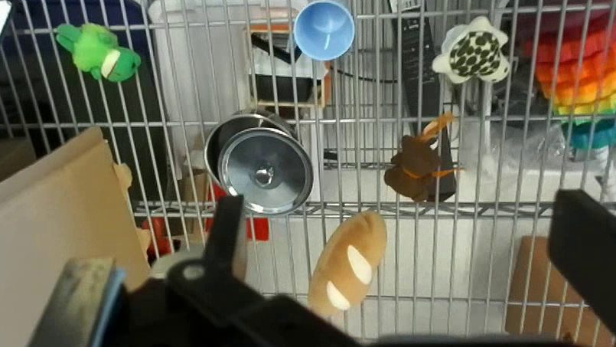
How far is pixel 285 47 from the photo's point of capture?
0.919m

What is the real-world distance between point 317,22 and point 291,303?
0.387 meters

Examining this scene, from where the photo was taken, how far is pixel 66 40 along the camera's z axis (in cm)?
52.6

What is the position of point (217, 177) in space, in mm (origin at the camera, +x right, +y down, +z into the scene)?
(-93, 4, 575)

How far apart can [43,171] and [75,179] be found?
0.038 meters

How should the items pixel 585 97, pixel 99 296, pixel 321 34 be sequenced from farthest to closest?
pixel 585 97, pixel 321 34, pixel 99 296

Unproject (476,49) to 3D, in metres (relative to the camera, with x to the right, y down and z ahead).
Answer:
(0.144, -0.107, 0.480)

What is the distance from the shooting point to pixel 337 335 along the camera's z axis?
90 millimetres

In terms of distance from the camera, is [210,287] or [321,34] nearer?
[210,287]

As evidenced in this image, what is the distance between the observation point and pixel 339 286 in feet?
1.823

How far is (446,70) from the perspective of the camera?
0.493 meters

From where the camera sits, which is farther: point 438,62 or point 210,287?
point 438,62

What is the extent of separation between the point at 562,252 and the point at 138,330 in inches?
4.47

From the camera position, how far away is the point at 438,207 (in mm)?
613

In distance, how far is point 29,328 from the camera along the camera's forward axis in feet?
1.786

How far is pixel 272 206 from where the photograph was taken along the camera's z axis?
55.9cm

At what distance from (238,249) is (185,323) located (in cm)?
2.4

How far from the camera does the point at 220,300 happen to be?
0.105m

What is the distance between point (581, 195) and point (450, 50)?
35.3cm

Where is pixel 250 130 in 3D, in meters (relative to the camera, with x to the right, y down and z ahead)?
(-0.056, -0.042, 0.540)

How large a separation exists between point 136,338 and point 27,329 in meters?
0.506

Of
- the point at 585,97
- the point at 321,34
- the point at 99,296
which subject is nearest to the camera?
the point at 99,296

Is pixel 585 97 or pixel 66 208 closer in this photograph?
pixel 66 208
